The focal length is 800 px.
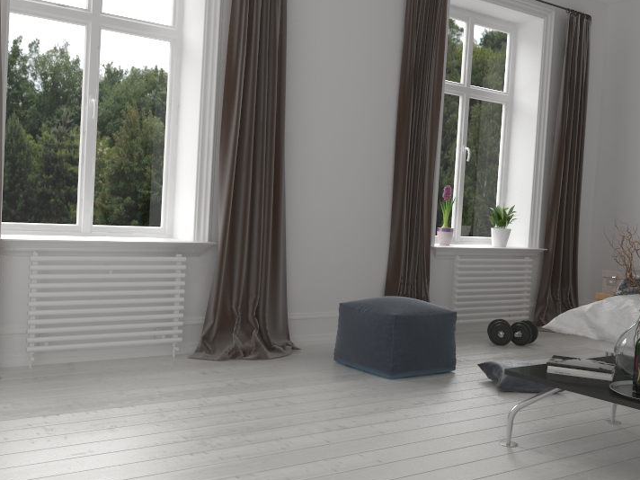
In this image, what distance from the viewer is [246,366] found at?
4.57m

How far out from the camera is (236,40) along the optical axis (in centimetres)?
481

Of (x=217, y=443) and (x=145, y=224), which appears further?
(x=145, y=224)

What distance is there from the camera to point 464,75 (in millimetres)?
6570

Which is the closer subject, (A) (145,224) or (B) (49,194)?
(B) (49,194)

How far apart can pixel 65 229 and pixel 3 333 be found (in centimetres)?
76

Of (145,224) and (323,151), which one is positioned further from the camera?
(323,151)

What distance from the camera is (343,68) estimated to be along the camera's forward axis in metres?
5.41

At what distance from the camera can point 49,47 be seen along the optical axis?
4612mm

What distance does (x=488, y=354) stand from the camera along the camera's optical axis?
17.6 ft

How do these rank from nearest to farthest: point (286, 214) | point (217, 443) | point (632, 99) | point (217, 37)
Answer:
point (217, 443)
point (217, 37)
point (286, 214)
point (632, 99)

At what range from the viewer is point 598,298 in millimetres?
6310

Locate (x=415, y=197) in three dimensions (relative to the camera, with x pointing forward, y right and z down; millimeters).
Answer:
(5794, 699, -311)

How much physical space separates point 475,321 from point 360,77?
6.93ft

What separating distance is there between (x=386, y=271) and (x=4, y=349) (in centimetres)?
265

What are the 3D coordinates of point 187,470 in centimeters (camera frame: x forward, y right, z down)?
(279, -46, 80)

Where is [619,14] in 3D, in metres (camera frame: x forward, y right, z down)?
(7.00, 2.66, -2.00)

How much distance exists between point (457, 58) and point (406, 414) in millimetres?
3743

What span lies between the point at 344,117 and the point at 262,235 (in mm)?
1105

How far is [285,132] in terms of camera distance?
17.0ft

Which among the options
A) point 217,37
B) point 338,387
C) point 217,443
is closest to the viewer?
point 217,443

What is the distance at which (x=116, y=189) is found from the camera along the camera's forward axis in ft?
16.1

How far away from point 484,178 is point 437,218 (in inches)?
25.7
